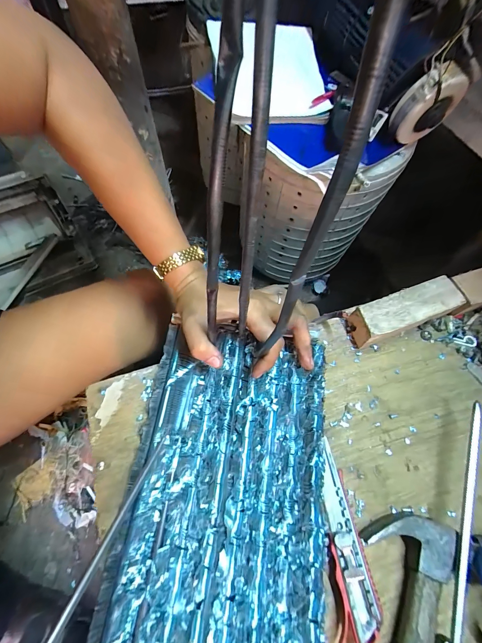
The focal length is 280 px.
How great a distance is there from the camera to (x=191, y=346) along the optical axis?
0.233 meters

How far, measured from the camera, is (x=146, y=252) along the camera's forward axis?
27.3 cm

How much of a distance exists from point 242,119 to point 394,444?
1.473 feet

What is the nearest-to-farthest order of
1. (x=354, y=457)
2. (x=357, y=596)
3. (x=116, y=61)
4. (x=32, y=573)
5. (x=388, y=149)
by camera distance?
1. (x=357, y=596)
2. (x=354, y=457)
3. (x=116, y=61)
4. (x=388, y=149)
5. (x=32, y=573)

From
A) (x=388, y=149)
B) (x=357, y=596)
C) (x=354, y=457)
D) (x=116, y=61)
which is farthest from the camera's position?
(x=388, y=149)

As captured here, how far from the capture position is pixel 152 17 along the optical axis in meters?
1.028

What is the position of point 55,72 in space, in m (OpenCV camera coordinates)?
(-0.134, -0.180, 0.198)

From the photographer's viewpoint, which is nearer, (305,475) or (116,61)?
(305,475)

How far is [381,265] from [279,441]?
634 millimetres

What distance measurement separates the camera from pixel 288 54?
0.393 meters

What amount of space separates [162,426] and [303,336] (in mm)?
153

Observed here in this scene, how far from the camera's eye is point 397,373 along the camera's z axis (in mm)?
303

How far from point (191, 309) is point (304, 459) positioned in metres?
0.166

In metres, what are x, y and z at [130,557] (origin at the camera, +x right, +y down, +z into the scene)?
(-0.085, 0.183, 0.217)

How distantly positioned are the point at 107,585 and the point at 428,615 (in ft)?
0.799

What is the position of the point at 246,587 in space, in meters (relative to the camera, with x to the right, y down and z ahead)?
(0.004, 0.202, 0.213)

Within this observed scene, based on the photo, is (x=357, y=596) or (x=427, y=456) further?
(x=427, y=456)

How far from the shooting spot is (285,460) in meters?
0.244

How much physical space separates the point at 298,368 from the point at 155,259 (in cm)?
18.0

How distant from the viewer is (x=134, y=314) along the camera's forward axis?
1.300 ft

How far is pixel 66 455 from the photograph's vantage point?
0.512 m

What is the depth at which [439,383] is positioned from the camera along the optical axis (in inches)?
11.88
